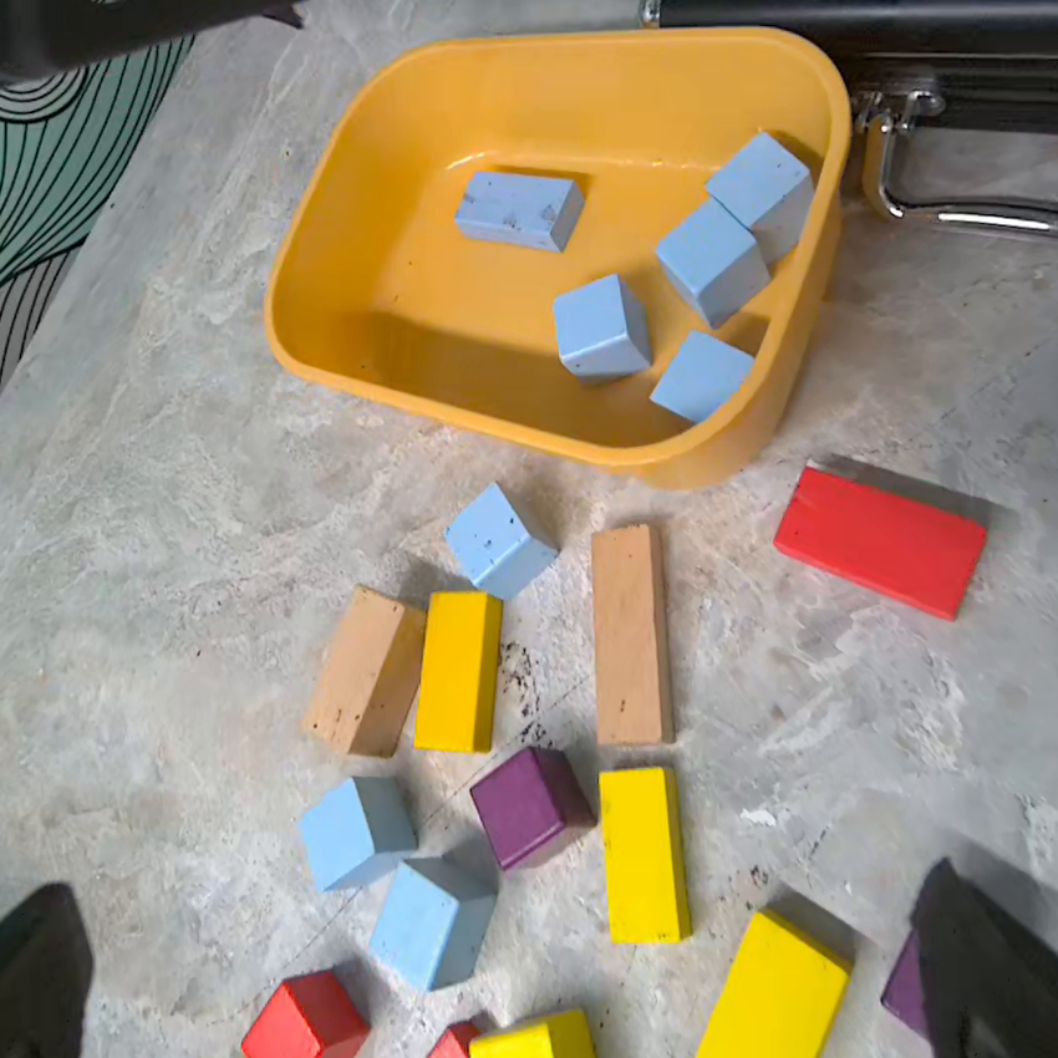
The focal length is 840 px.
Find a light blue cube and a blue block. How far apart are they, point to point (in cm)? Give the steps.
Light blue cube: pixel (440, 904), depth ≈ 29.6 cm
Blue block: pixel (356, 825), depth ≈ 32.2 cm
Difference across the image ≈ 3.6 cm
Depth difference = 32.2 - 29.6 = 2.6 cm
Distance = √(difference across the image² + depth difference²) = √(3.6² + 2.6²) = 4.4 cm
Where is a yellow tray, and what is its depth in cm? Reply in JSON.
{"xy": [406, 313], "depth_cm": 43.7}
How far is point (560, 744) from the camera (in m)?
0.325
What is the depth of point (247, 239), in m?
0.532
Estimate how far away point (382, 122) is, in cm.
42.3
